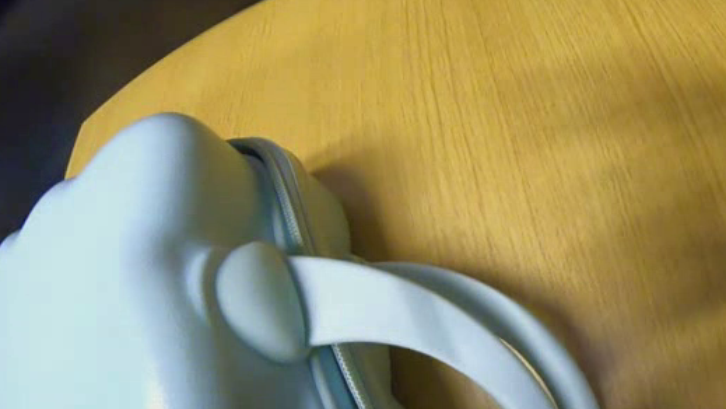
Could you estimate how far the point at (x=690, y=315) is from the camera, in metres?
0.120 metres.
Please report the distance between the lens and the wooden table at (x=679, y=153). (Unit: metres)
0.146 metres.
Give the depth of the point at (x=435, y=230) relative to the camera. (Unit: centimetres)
17.8 centimetres.
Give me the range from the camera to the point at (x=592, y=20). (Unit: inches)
7.6 inches.
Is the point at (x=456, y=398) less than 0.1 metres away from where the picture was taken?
No.
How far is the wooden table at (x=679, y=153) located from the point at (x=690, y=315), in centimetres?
7.6 centimetres.
